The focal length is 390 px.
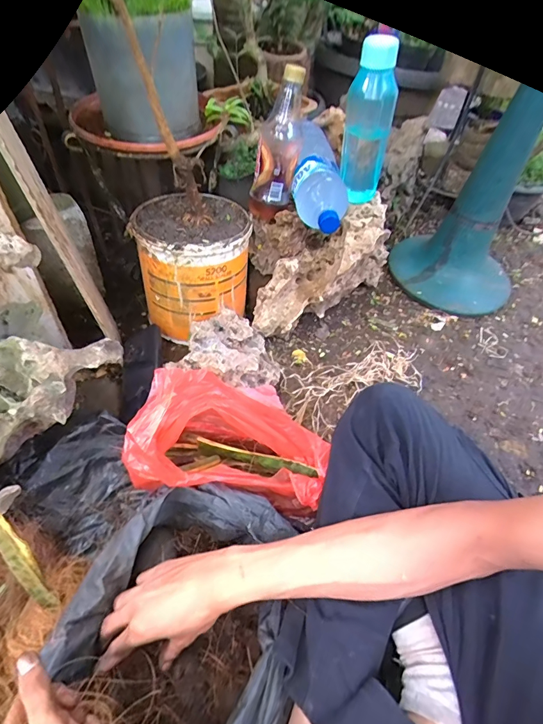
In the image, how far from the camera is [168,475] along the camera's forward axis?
1.383ft

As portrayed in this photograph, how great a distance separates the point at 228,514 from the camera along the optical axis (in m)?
0.463

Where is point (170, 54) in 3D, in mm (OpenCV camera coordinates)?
(-139, -421, 530)

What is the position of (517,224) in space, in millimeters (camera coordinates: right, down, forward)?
(753, -420, 1182)

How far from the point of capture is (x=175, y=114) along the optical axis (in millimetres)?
593

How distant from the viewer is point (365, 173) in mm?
672

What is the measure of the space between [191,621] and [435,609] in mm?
249

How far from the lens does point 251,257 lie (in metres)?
0.718

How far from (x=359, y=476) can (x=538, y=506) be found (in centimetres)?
16.7

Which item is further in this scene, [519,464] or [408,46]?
[408,46]

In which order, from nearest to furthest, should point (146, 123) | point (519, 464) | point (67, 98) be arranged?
point (146, 123), point (519, 464), point (67, 98)

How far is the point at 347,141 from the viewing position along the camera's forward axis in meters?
0.636

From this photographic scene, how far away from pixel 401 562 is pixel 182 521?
277 mm

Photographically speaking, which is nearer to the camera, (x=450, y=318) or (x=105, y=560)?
(x=105, y=560)

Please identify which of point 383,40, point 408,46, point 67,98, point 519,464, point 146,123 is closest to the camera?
point 383,40

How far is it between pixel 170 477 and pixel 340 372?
38.6 cm

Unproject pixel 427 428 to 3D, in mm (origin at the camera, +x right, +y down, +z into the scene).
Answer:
(175, 75, 434)

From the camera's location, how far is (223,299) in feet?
2.025

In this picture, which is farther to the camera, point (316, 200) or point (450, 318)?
point (450, 318)

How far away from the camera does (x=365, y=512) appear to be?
0.423 metres

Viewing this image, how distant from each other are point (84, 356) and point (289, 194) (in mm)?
421

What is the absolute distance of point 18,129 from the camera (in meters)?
0.672

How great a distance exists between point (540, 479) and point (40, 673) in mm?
711
